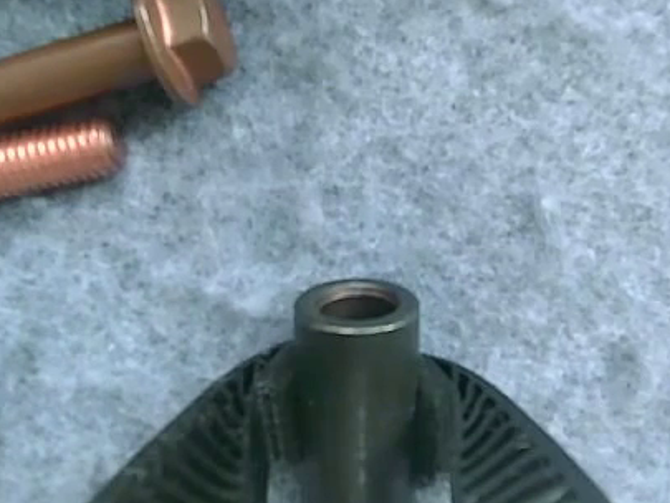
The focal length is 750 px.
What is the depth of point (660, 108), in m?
0.134
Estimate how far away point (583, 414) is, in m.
0.133
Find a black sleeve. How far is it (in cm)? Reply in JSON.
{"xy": [354, 396], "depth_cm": 10.5}
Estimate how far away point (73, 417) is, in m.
0.130
